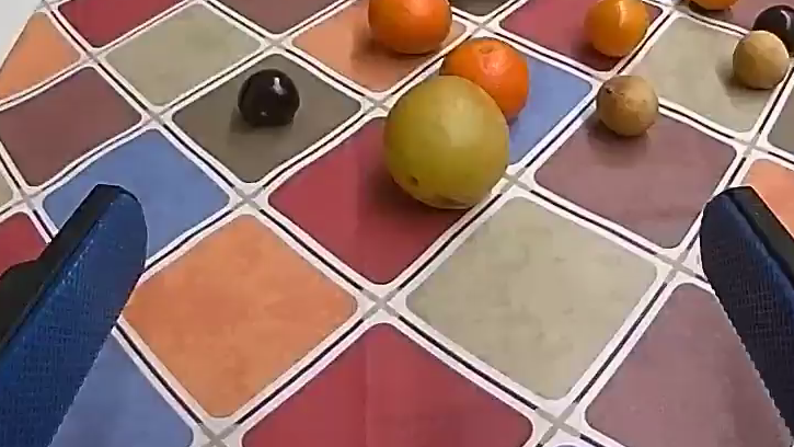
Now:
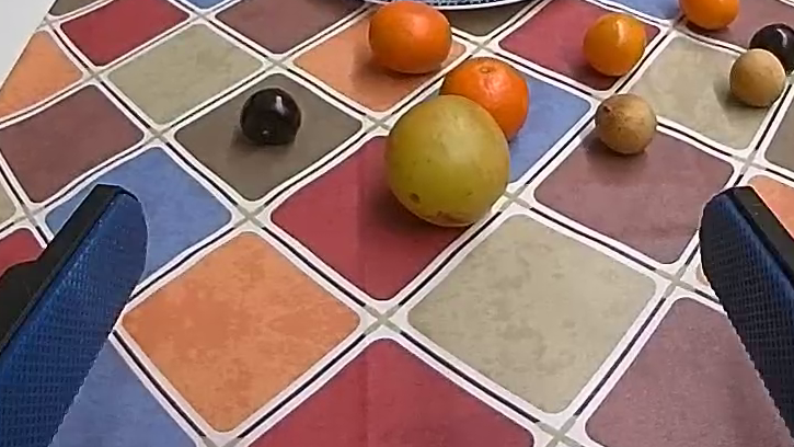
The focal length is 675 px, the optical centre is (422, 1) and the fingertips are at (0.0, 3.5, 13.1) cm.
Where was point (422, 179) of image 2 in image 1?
[420, 161]
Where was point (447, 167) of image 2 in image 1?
[446, 149]
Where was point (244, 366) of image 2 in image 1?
[241, 352]
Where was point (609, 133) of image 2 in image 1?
[610, 114]
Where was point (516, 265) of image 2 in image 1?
[516, 249]
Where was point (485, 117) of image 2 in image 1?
[485, 99]
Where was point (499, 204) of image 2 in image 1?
[499, 186]
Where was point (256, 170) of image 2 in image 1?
[254, 152]
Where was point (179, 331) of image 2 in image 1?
[176, 317]
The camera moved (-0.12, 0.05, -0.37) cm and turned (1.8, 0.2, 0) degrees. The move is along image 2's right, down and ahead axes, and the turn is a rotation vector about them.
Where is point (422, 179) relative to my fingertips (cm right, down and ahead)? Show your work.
Same point in image 1: (420, 161)
Lens distortion: small
Without the rotation = (420, 161) rotated by (-1.8, -0.2, 0) degrees = (418, 184)
Parallax in y = 184 - 179 = 5 px, too small to triangulate
Depth by eye ≈ 23.6 cm
Right of the camera ≈ 0.0 cm
Down from the camera ≈ 6.4 cm
From the fingertips = (right, down, depth) - fingertips = (0.0, 6.4, 23.6) - (0.0, 3.5, 13.1) = (0.0, 2.9, 10.5) cm
Between the fingers? no
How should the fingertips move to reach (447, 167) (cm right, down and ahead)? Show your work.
Same point in image 1: (446, 149)
Lens distortion: small
Without the rotation = (446, 149) rotated by (-1.8, -0.2, 0) degrees = (444, 171)
Parallax in y = 171 - 167 = 4 px, too small to triangulate
Depth by eye ≈ 23.6 cm
Right of the camera = (x - centre x) × depth / focal length = (447 - 422) × 23.6 / 675 = 0.9 cm
Down from the camera = (y - centre y) × depth / focal length = (167 - 1) × 23.6 / 675 = 5.8 cm
From the fingertips = (right, down, depth) - fingertips = (0.9, 5.8, 23.6) - (0.0, 3.5, 13.1) = (0.9, 2.3, 10.5) cm
Between the fingers? no
